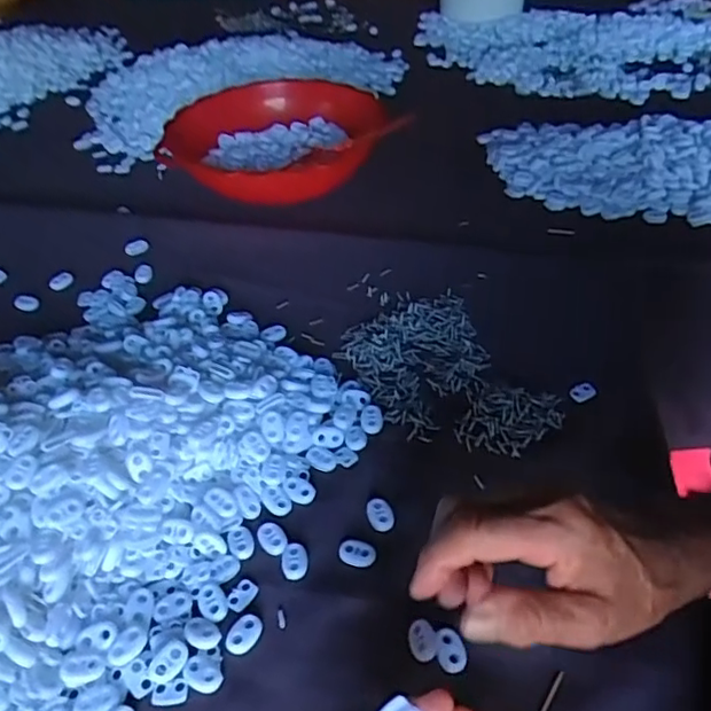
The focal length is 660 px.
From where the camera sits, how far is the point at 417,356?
528mm

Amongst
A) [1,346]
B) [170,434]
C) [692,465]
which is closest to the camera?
[170,434]

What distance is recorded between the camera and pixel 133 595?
379 millimetres

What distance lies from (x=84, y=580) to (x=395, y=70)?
34.31 inches

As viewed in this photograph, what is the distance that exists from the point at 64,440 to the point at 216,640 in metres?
0.153

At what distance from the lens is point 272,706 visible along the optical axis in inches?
13.43

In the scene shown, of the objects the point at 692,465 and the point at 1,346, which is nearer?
the point at 1,346

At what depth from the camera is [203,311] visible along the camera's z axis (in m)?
0.554

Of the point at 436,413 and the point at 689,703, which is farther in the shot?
the point at 436,413

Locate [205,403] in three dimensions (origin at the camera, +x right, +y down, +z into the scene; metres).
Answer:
(-0.102, 0.033, 0.455)

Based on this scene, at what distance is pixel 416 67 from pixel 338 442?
76.1 cm

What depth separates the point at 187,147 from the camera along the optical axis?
0.758 metres

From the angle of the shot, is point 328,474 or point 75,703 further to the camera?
point 328,474

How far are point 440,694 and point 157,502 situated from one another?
221 mm

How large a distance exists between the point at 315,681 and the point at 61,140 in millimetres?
794

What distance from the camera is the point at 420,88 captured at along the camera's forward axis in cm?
99.9

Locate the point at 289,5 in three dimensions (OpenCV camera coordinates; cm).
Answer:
(-12.6, -66.8, 126.6)

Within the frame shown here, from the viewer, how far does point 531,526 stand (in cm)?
27.8

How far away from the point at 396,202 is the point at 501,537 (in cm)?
45.0

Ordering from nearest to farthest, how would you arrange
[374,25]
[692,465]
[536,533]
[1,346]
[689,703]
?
1. [536,533]
2. [689,703]
3. [1,346]
4. [692,465]
5. [374,25]

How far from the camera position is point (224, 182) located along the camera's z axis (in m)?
0.675

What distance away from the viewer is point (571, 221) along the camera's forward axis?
0.693 metres

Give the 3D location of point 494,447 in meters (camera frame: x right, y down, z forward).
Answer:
(0.096, 0.064, 0.460)
